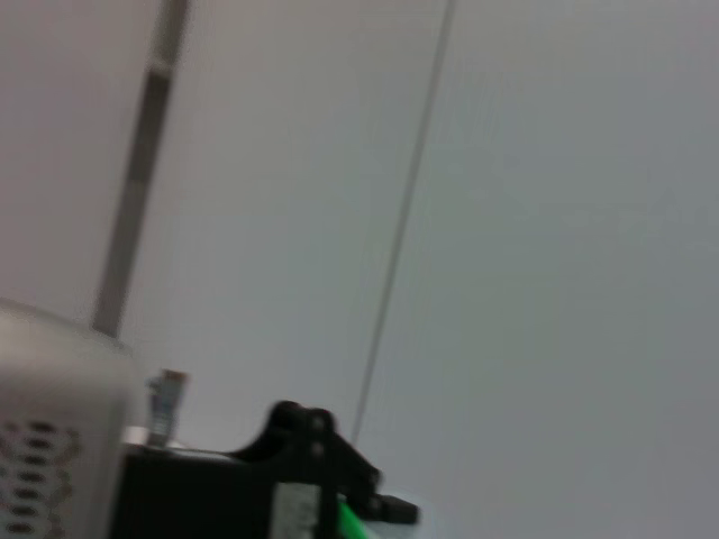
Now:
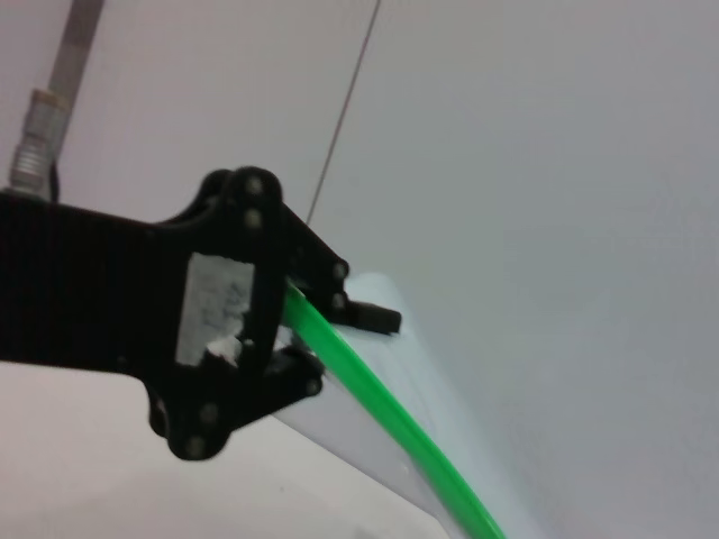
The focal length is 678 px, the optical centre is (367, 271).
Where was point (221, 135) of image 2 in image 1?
[283, 266]
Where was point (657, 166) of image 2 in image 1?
out of view
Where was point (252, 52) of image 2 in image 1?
[307, 187]
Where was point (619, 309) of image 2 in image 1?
[703, 434]
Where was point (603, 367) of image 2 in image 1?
[694, 496]
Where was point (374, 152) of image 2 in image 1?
[433, 278]
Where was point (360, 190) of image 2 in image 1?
[422, 316]
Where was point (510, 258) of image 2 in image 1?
[583, 383]
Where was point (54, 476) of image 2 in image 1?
out of view
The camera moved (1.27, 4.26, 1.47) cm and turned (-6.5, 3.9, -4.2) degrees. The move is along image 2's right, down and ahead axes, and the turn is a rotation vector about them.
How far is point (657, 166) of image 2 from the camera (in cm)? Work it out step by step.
Same point in image 1: out of view, so can't triangulate
Estimated depth ≈ 44.2 cm
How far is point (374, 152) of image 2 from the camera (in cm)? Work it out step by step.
Same point in image 1: (433, 278)
Lens distortion: small
Without the rotation = (433, 278) rotated by (6.5, -3.9, 4.2) degrees = (389, 204)
Shift in y = 204 - 152 = 52 px
Pixels from centre = 204 - 271 = -67 px
Depth = (focal length · move down - pixels from centre · move ahead) / shift = (678 · 4.26 - (-67) · 1.47) / 52 = (2888.28 - (-98.49)) / 52 = 2986.77 / 52 = 57.4 cm
